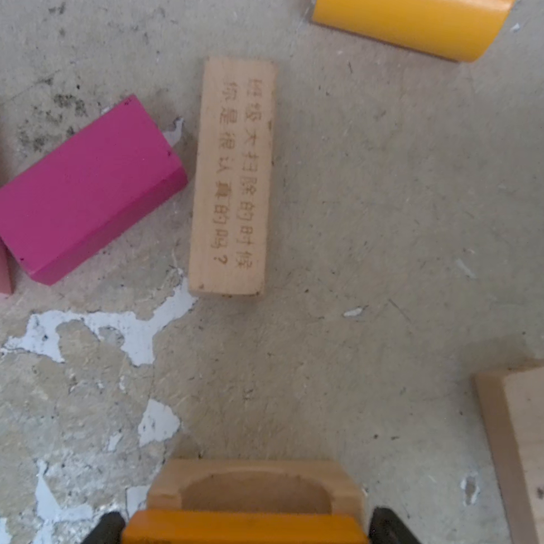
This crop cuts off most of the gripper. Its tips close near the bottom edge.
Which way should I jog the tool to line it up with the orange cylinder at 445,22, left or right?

right

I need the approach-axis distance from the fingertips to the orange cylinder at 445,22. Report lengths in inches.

3.6 in

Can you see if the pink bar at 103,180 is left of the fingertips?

yes

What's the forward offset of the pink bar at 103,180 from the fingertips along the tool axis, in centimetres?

6.6 cm

